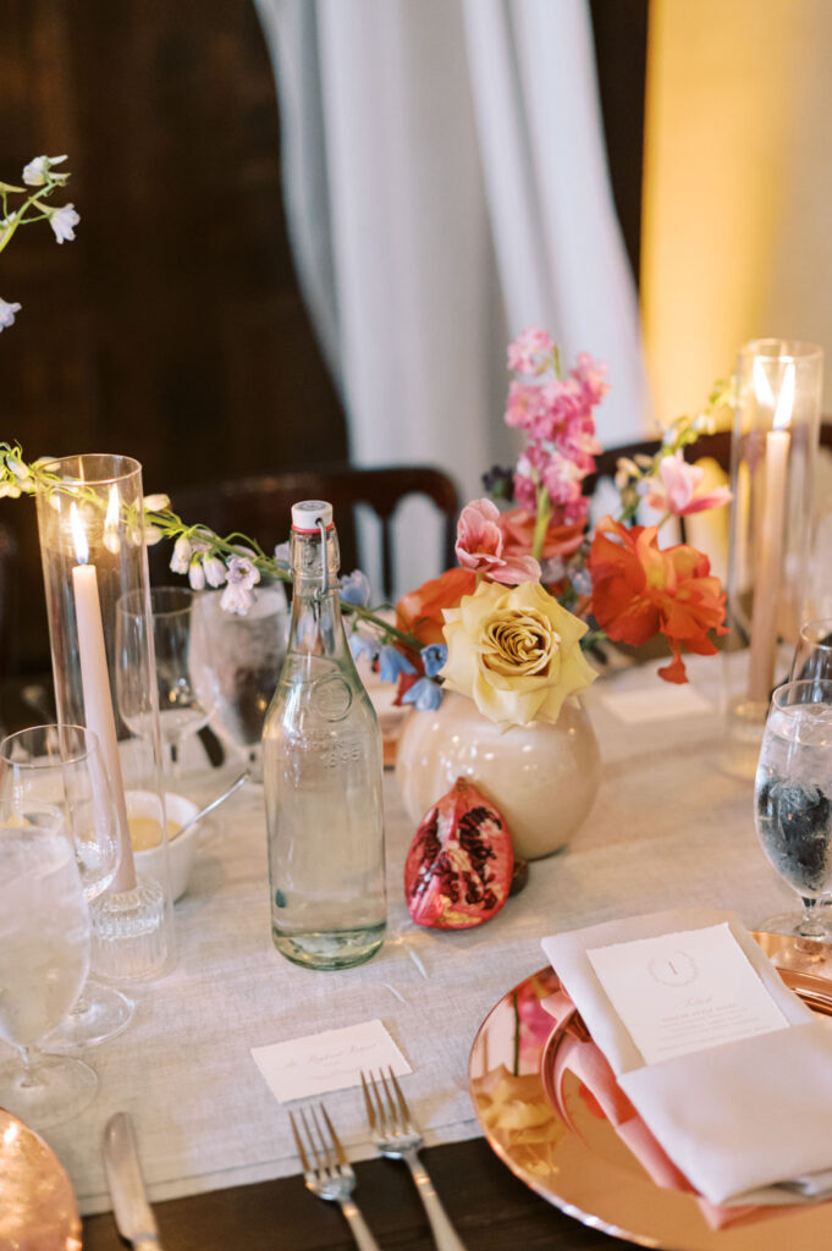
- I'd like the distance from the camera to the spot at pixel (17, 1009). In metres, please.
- 1.224 m
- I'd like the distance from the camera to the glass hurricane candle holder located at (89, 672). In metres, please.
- 1.357 m
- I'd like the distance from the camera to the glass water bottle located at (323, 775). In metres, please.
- 1.367 m
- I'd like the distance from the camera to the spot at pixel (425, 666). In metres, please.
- 1.457 m
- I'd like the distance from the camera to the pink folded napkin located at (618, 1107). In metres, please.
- 1.221 m
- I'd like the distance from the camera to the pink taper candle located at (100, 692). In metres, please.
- 1.360 m
